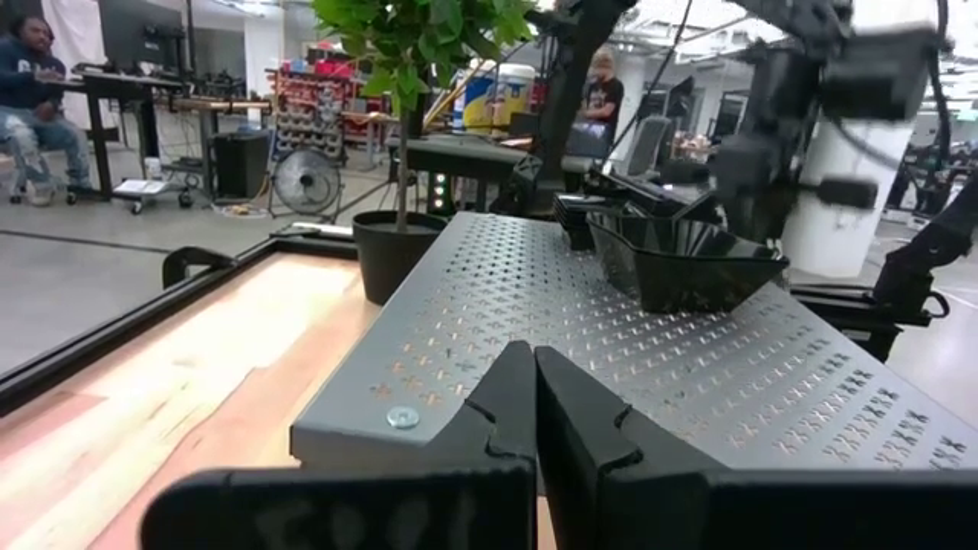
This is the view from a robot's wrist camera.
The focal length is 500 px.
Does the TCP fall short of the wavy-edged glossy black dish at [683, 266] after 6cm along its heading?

Yes

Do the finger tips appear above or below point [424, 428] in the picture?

In the picture, the finger tips are above point [424, 428].

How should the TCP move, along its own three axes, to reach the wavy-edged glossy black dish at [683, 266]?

It's 0.085m to the right, 0.023m down and 0.139m forward in the gripper's frame.

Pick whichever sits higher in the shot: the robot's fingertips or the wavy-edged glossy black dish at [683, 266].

The wavy-edged glossy black dish at [683, 266] is higher in the shot.

